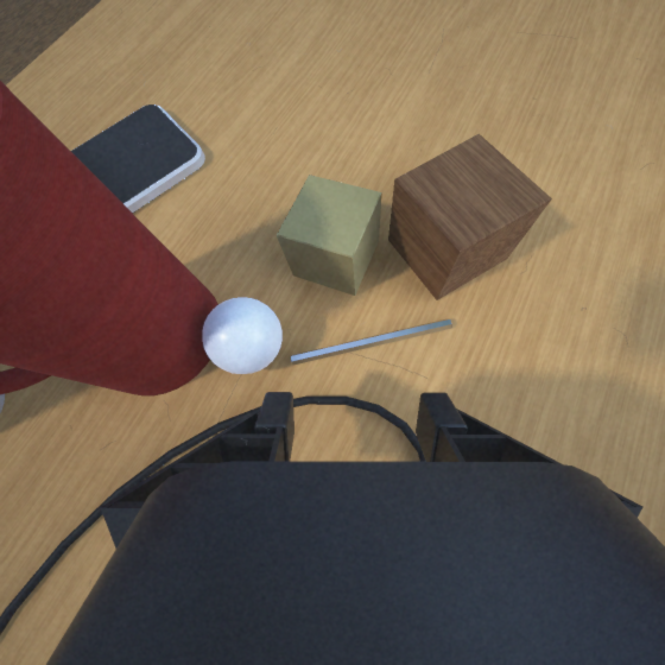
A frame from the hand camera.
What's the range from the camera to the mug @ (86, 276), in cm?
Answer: Approximately 8.9cm.
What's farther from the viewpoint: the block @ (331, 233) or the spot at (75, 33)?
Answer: The spot at (75, 33).
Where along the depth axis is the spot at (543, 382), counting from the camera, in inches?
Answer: Approximately 5.6in.
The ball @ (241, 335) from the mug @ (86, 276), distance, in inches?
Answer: Approximately 2.1in.
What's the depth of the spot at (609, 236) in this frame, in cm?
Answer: Approximately 16.4cm.
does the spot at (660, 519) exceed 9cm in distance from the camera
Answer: Yes.
